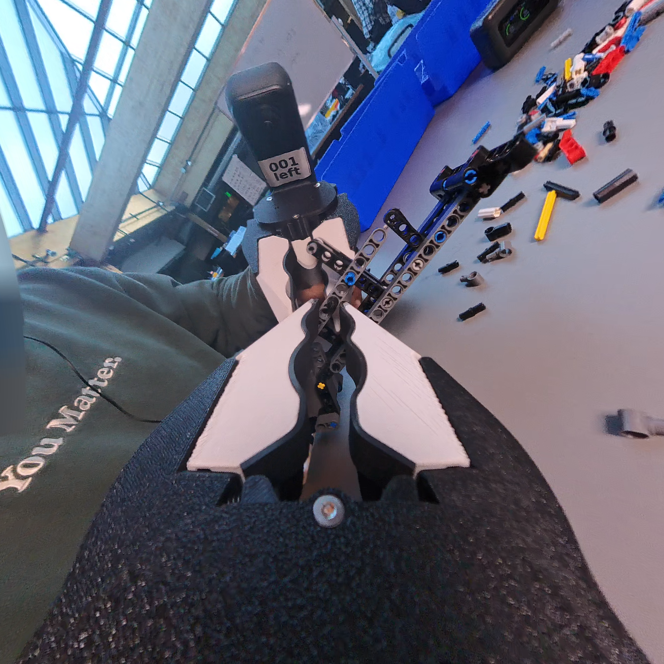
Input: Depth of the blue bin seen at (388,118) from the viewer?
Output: 0.433 m
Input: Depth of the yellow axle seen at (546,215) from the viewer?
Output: 0.174 m
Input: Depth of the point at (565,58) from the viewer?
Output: 0.258 m
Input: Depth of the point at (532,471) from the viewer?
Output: 0.062 m
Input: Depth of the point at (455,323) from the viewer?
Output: 0.190 m
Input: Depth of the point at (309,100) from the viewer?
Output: 2.089 m
